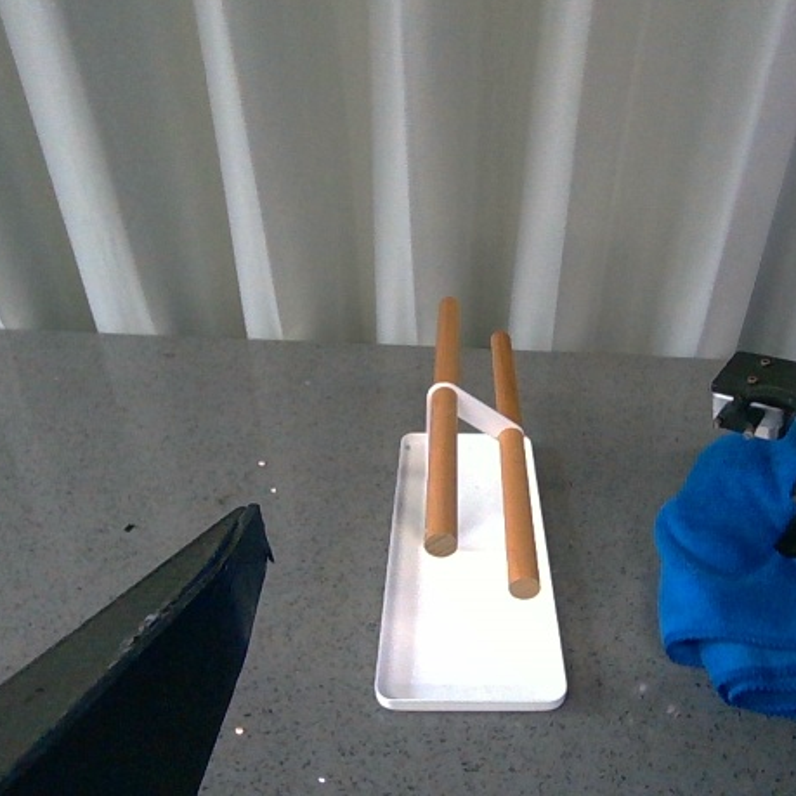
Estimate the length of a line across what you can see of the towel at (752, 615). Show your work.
True size: about 15.6 cm
Edges: (719, 438), (771, 713)
Size in the image = sqrt((771 - 719)^2 + (713 - 438)^2) = 280 px
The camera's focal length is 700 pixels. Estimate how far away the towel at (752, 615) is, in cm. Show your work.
Distance = focal length * true size / size in the image = 700 * 15.6 / 280 = 39.0 cm
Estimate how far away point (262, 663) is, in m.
0.40
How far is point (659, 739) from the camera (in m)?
0.37
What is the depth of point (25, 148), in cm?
65.6
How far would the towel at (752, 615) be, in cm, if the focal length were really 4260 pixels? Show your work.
Distance = focal length * true size / size in the image = 4260 * 15.6 / 280 = 237.3 cm
